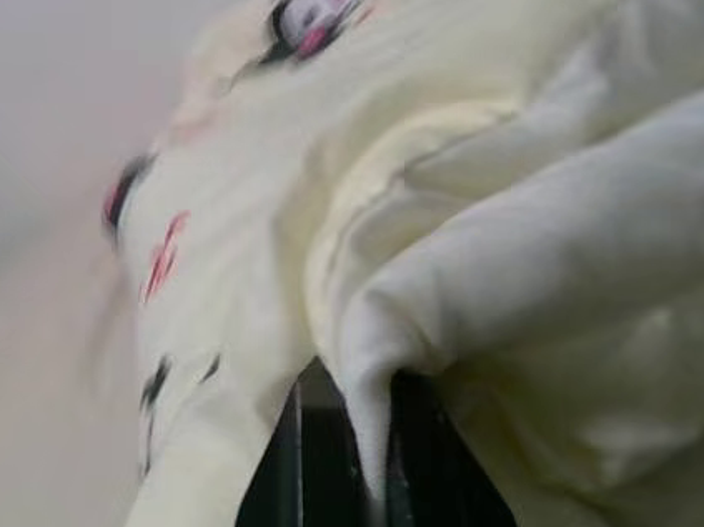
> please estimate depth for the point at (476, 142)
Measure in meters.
About 0.122 meters
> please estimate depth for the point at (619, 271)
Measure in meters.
About 0.094 meters
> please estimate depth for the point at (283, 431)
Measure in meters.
About 0.080 meters
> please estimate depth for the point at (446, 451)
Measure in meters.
About 0.077 meters
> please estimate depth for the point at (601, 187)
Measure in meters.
About 0.095 meters
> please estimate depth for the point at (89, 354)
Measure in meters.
About 0.562 meters
